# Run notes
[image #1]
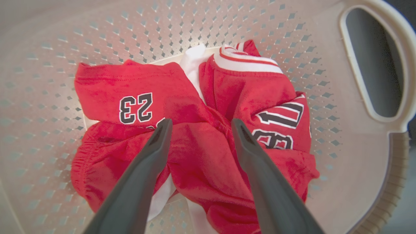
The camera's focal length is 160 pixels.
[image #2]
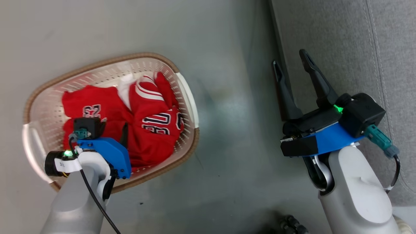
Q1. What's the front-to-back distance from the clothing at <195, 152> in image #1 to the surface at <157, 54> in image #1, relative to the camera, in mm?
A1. 55 millimeters

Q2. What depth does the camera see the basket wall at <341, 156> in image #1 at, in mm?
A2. 147 millimeters

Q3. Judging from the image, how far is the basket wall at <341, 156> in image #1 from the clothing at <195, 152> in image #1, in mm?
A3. 138 millimeters

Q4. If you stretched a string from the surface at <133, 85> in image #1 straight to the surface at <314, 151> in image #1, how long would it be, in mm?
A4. 214 millimeters

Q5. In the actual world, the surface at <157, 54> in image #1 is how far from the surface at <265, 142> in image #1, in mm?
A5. 162 millimeters

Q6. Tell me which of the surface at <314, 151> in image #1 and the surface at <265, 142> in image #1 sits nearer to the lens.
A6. the surface at <265, 142> in image #1

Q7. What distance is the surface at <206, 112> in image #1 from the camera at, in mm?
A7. 156 millimeters

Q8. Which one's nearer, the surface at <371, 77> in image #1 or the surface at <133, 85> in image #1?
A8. the surface at <371, 77> in image #1

